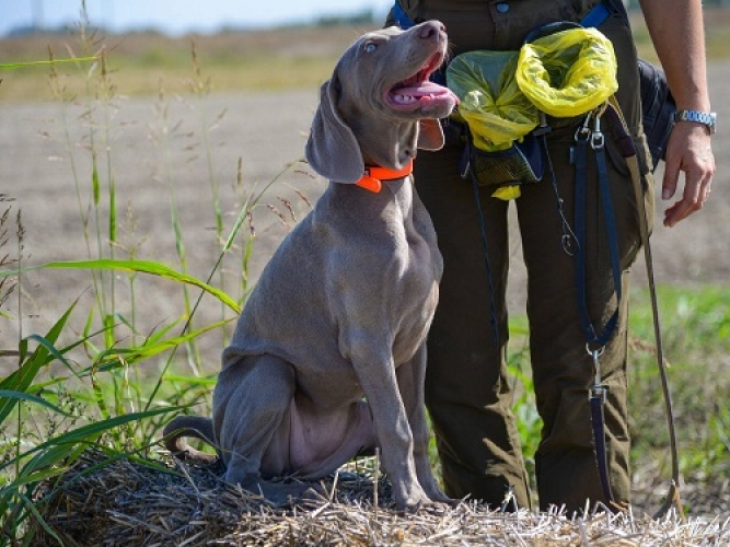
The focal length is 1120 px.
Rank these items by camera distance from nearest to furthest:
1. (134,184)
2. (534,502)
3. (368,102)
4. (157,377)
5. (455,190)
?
(368,102) → (455,190) → (534,502) → (157,377) → (134,184)

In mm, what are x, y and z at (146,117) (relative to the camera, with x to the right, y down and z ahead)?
(-4627, -3297, 23722)

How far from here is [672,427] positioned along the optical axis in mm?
3770

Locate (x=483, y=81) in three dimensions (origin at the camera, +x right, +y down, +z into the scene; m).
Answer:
(0.39, -0.63, 3.67)

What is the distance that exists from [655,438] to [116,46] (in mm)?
3493

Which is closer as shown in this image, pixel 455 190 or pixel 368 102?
pixel 368 102

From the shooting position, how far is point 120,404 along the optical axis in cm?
435

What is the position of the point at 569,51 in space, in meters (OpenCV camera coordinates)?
(0.67, -0.72, 3.65)

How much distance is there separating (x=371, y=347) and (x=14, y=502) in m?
1.17

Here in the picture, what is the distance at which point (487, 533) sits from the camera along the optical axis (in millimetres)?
3056

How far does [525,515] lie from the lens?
3221mm

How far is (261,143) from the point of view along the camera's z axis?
67.2ft

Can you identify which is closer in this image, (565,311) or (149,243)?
(565,311)

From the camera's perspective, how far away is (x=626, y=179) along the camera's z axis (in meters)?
3.89

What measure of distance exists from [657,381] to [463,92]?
129 inches

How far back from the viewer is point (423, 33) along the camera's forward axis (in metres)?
3.10

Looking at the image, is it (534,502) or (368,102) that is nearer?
(368,102)

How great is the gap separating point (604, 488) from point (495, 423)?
1.52 feet

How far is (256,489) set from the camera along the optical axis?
3.48 meters

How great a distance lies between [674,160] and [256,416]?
1.69 meters

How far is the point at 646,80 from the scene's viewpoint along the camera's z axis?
4.04m

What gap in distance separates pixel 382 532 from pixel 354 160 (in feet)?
3.50

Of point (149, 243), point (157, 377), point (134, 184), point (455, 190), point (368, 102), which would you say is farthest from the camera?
point (134, 184)
